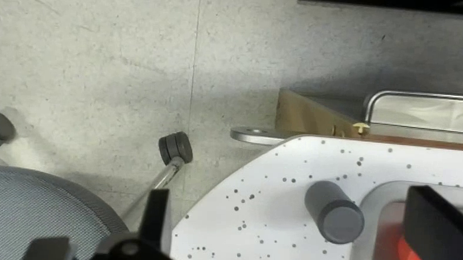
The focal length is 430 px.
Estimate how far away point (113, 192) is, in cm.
91.9
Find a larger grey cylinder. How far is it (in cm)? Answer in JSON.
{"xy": [335, 212], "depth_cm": 25.3}
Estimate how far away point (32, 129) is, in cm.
91.0
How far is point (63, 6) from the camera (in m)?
0.852
